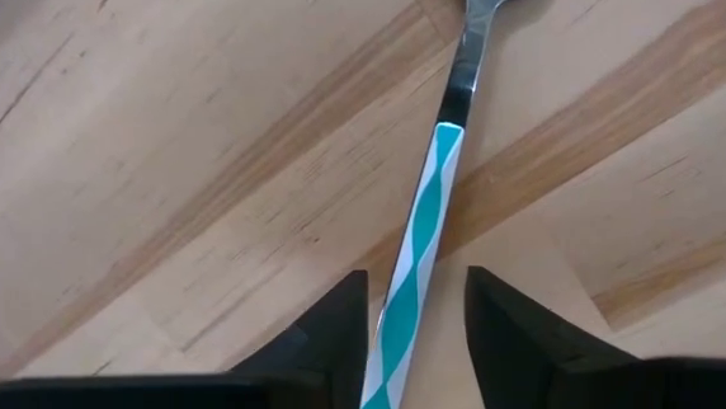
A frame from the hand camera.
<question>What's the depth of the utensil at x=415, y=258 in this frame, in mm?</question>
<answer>roughly 99 millimeters</answer>
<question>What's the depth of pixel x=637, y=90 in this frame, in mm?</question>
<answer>roughly 91 millimeters</answer>
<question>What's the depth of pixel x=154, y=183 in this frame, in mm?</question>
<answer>roughly 116 millimeters</answer>
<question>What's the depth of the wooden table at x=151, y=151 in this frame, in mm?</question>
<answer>roughly 113 millimeters</answer>
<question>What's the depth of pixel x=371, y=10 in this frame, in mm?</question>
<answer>roughly 96 millimeters</answer>
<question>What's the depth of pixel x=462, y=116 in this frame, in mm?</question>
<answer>roughly 93 millimeters</answer>
